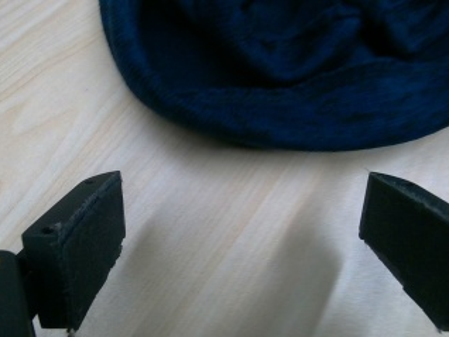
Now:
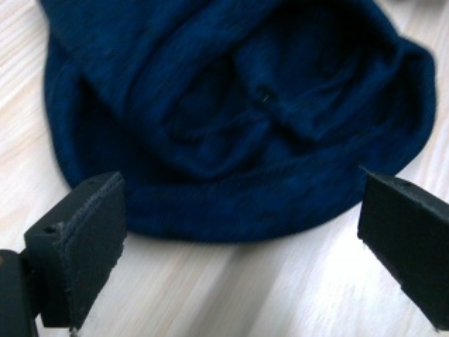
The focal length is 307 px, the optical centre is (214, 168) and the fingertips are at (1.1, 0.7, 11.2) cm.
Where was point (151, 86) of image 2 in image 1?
out of view
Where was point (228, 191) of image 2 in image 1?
[308, 92]
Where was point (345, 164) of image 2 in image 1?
[444, 77]
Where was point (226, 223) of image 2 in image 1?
[309, 125]
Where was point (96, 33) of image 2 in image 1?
out of view
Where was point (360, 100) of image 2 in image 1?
out of view
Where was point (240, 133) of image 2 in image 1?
[325, 31]
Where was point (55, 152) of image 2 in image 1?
[112, 57]
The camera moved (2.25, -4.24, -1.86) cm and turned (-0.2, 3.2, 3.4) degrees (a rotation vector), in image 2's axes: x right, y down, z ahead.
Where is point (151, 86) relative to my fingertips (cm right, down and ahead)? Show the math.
Match in image 1: out of view, so can't triangulate
Depth by eye ~ 14.1 cm
Right of the camera = (x - centre x) * depth / focal length = (151 - 214) * 14.1 / 307 = -2.9 cm
Down from the camera = (y - centre y) * depth / focal length = (86 - 168) * 14.1 / 307 = -3.8 cm
From the fingertips = (right, down, depth) - fingertips = (-2.9, -3.8, 14.1) - (1.1, 0.7, 11.2) = (-4.0, -4.5, 2.9) cm
Between the fingers? no
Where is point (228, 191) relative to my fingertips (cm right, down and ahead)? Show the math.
Match in image 1: (308, 92)
Lens distortion: small
Without the rotation = (308, 92) rotated by (0.2, -3.2, -3.4) degrees = (285, 87)
Parallax in y = 87 - 191 = -104 px
Pixels from centre = 87 - 168 = -81 px
Depth = (focal length * move down - pixels from centre * move ahead) / parallax = (307 * (-4.24) - (-81) * (-1.86)) / (-104) = (-1301.68 - 150.66) / (-104) = -1452.34 / (-104) = 14.0 cm
Right of the camera = (x - centre x) * depth / focal length = (228 - 214) * 14.0 / 307 = 0.6 cm
Down from the camera = (y - centre y) * depth / focal length = (191 - 168) * 14.0 / 307 = 1.0 cm
From the fingertips = (right, down, depth) - fingertips = (0.6, 1.0, 14.0) - (1.1, 0.7, 11.2) = (-0.5, 0.3, 2.8) cm
Between the fingers? no
